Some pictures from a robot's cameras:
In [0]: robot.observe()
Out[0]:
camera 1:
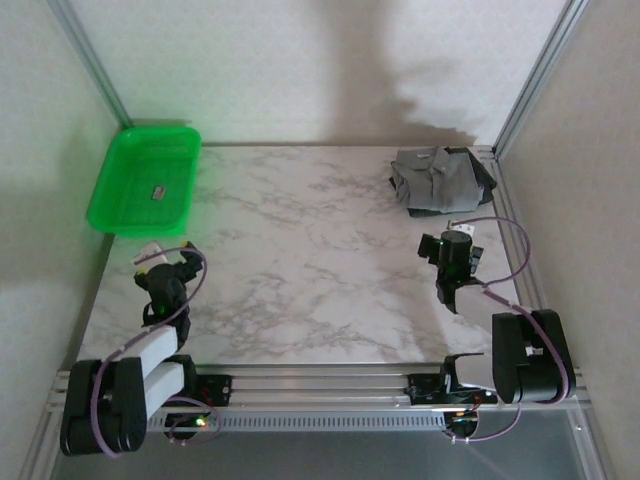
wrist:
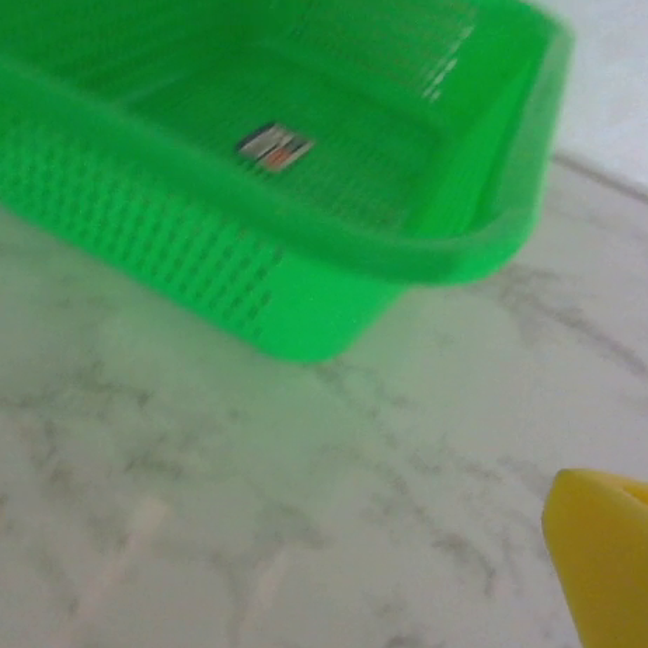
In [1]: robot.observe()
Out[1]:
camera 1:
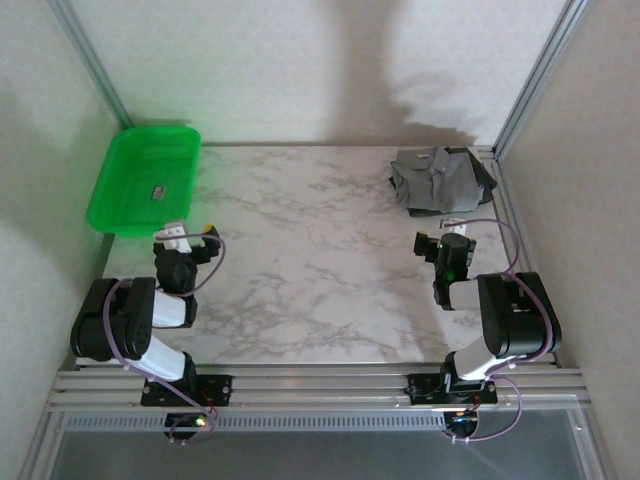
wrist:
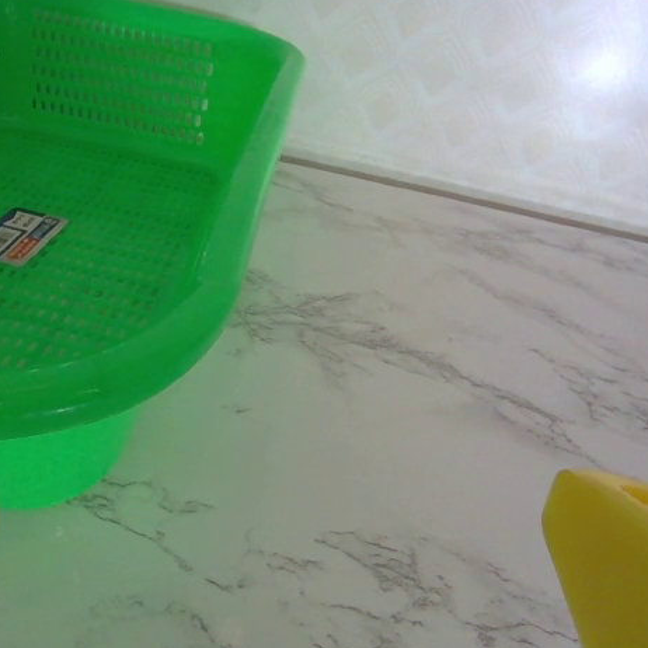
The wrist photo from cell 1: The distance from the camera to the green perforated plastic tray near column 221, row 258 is 6.5 inches.
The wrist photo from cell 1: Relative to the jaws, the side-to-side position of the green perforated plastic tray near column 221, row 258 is 0.6 inches to the left.
